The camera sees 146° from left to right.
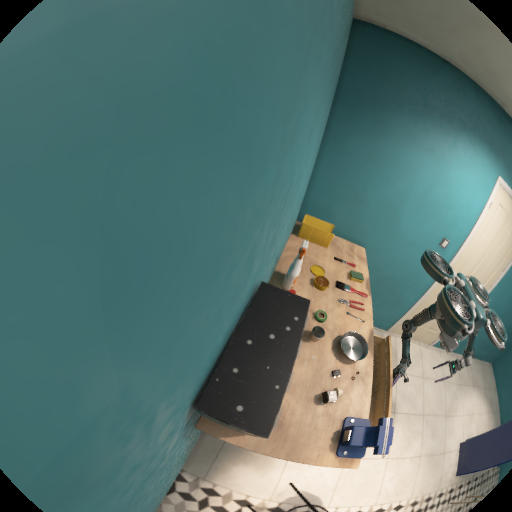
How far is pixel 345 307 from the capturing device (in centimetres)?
96.7

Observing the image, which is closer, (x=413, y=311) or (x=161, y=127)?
(x=161, y=127)

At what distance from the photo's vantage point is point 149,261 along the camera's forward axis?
0.089m

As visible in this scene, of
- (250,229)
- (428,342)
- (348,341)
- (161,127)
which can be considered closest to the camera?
(161,127)

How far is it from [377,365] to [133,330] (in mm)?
1225

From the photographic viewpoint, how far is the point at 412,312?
5.426 ft

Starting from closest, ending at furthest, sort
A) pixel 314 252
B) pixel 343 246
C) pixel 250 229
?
pixel 250 229, pixel 314 252, pixel 343 246

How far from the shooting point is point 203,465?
78.1 cm

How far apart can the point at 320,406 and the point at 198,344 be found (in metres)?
0.643

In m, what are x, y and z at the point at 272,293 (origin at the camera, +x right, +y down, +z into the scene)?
(0.047, 0.108, 0.569)

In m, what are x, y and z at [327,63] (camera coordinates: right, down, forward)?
(0.185, -0.499, 0.324)

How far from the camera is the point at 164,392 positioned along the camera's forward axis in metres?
0.159

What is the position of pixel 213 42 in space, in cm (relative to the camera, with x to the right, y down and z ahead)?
(-1.9, -9.8, 5.3)

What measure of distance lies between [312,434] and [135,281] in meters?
0.769

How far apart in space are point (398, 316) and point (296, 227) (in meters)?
1.560

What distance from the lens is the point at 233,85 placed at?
8.6 cm

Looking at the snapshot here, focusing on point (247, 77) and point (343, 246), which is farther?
point (343, 246)

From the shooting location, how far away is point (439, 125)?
74.2 cm

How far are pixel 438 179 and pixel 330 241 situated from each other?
1006mm

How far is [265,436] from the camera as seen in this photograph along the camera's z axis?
0.908 feet

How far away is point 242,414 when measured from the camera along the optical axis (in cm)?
30.8

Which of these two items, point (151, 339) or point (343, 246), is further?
point (343, 246)

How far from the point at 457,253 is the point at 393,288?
73.5cm
